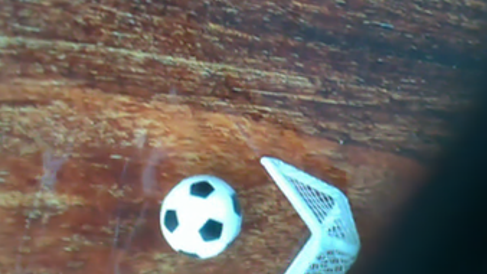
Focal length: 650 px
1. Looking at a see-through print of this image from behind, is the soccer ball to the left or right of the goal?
right
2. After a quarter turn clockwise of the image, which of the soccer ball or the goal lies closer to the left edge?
the goal
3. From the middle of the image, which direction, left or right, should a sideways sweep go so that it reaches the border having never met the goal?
left
